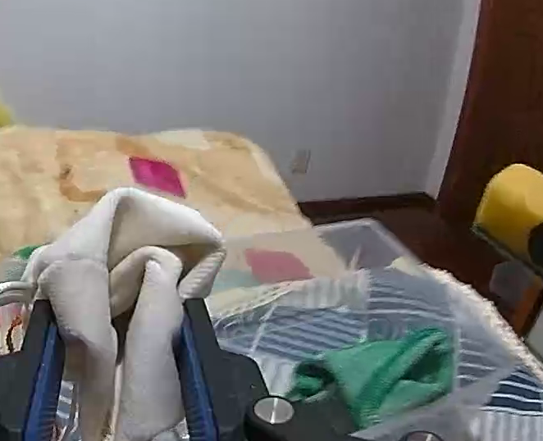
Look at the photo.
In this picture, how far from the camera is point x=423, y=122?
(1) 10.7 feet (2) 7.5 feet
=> (2) 7.5 feet
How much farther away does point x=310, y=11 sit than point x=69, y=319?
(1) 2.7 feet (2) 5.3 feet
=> (2) 5.3 feet
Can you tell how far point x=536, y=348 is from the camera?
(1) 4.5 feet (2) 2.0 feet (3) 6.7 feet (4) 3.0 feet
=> (1) 4.5 feet
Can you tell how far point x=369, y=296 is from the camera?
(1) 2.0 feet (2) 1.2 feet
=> (2) 1.2 feet
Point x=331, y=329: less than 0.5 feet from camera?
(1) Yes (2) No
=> (2) No
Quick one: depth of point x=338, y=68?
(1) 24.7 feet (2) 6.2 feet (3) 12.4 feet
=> (2) 6.2 feet
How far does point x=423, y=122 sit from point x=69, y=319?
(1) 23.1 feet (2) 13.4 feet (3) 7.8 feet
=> (3) 7.8 feet
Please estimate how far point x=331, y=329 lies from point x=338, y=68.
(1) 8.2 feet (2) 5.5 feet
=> (2) 5.5 feet
